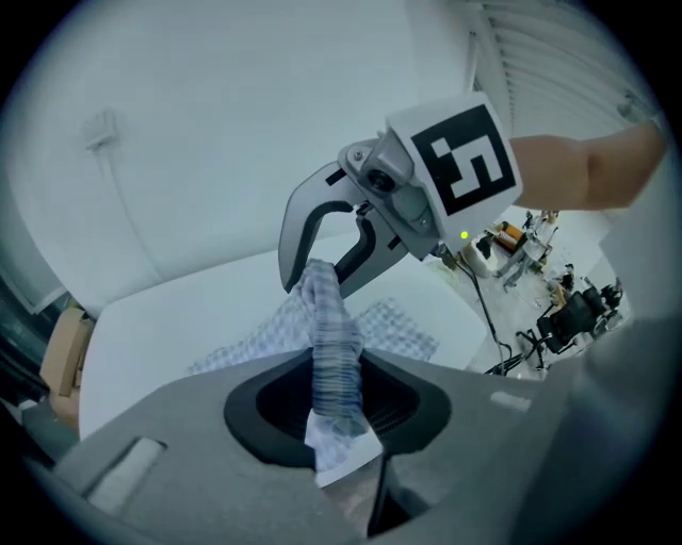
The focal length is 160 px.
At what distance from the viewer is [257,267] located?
46.8 centimetres

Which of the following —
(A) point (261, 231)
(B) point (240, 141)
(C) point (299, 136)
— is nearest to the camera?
(B) point (240, 141)

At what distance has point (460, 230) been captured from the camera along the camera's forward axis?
87mm

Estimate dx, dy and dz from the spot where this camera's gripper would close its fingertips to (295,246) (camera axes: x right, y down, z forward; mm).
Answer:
(-42, -73, 14)

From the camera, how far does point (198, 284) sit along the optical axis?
0.392m

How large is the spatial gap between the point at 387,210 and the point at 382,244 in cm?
2.7

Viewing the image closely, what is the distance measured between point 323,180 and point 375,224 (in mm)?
51

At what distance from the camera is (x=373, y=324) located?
367 mm

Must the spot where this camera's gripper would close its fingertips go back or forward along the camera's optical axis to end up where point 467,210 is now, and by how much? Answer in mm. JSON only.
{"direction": "back", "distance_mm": 30}

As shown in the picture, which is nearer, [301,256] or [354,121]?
[301,256]

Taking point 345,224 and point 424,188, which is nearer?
point 424,188

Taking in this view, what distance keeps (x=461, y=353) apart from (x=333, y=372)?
41.2 cm

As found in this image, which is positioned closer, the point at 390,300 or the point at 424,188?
the point at 424,188

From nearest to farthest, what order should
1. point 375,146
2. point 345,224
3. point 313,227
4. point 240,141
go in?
point 375,146 → point 313,227 → point 240,141 → point 345,224

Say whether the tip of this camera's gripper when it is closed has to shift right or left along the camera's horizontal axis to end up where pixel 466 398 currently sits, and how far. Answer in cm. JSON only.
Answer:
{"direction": "right", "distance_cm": 4.0}

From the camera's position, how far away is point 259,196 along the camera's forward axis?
1.595 feet

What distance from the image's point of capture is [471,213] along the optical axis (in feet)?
0.261

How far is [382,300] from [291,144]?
0.567m

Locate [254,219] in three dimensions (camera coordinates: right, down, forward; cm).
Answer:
(-29.8, -18.1, 52.1)

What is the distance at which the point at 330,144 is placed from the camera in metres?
0.512

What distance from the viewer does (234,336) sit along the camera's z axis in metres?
0.306

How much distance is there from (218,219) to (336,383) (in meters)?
0.576

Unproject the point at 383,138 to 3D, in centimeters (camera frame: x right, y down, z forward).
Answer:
(2.5, -7.4, 7.4)

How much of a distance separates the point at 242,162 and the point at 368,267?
0.517 meters

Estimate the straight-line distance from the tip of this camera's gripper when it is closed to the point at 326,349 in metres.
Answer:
0.022

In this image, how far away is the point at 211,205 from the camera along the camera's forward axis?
1.325ft

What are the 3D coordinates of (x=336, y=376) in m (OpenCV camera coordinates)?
(-0.001, 0.063, 0.086)
